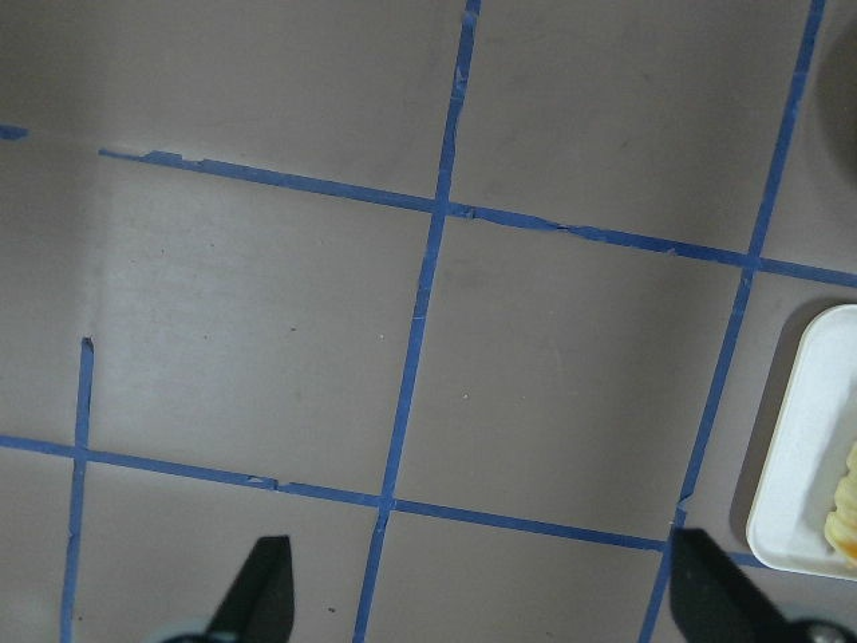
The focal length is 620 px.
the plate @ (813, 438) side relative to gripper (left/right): right
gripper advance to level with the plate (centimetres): 32.7
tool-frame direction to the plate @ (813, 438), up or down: down
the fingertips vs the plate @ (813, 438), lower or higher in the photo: lower
